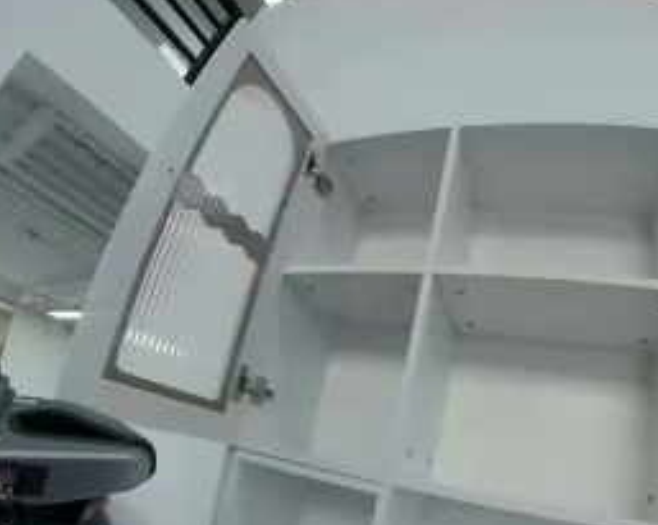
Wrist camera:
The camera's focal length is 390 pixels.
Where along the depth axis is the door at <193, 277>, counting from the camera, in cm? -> 55.3 centimeters
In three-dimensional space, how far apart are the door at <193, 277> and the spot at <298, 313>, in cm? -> 25.0 centimeters
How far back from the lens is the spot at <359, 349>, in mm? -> 819 millimeters
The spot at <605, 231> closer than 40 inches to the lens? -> yep
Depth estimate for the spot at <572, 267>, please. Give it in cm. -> 70.9 centimeters
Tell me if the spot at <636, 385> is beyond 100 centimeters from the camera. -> nope
